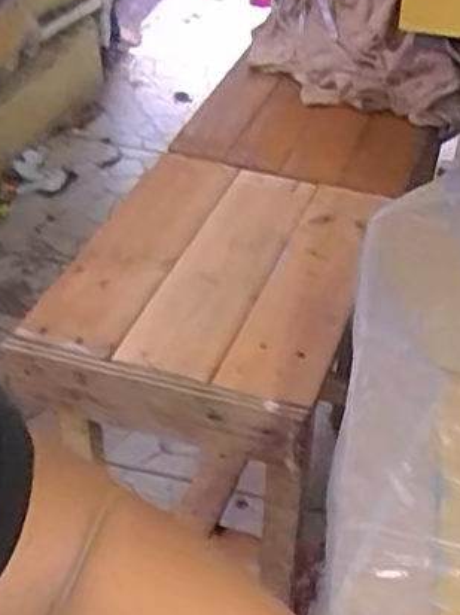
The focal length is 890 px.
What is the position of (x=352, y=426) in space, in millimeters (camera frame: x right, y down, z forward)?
(69, 67, 489)

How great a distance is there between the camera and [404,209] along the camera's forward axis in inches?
26.14

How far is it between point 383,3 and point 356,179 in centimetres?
24.3

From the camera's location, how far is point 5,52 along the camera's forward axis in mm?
1861

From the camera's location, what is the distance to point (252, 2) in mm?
2554

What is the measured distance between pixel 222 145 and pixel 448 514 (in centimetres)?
76.6

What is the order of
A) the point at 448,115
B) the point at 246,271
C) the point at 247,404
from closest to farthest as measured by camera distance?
1. the point at 247,404
2. the point at 246,271
3. the point at 448,115

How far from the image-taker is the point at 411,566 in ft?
1.333

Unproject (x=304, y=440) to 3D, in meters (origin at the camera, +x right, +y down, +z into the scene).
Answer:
(0.067, 0.120, 0.786)

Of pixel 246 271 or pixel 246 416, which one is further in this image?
pixel 246 271

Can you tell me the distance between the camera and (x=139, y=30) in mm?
2455

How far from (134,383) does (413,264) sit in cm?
31.5

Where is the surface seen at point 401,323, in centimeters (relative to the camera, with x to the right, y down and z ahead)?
(10.8, 1.1, 55.5)

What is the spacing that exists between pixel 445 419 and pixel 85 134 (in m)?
1.644

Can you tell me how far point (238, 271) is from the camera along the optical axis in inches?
36.98

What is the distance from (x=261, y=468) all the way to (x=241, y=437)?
3.8cm

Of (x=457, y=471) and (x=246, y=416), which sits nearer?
(x=457, y=471)

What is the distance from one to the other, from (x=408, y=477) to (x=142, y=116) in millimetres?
1710

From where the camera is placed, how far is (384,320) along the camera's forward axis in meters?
0.555

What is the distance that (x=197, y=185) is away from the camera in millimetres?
1078

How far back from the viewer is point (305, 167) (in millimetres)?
1112

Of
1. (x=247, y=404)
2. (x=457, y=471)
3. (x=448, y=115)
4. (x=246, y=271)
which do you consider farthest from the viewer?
(x=448, y=115)
